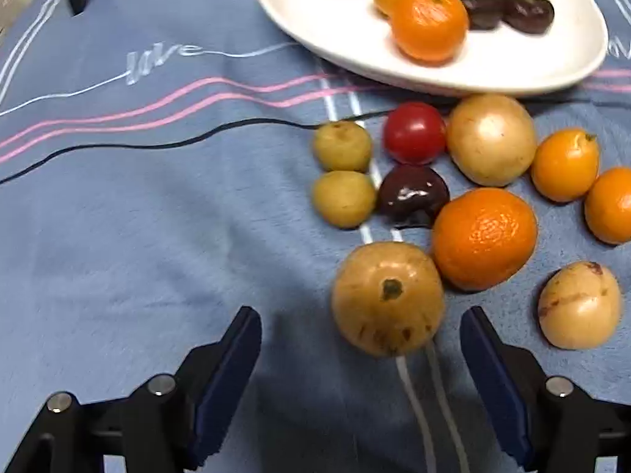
- After img = np.flipud(img), which side of the brownish-yellow round fruit at 581,305 is the orange at 482,238 on, right or left?
- Left
- Someone faces the lens and wants the speckled brown-yellow fruit at 388,291. Starting from the brownish-yellow round fruit at 581,305, which way should they reach, their left or right?
- Right
- Which side edge of the image, right or left, would the orange at 482,238 reach first if pushed sideways along the shortest route out?
- Right
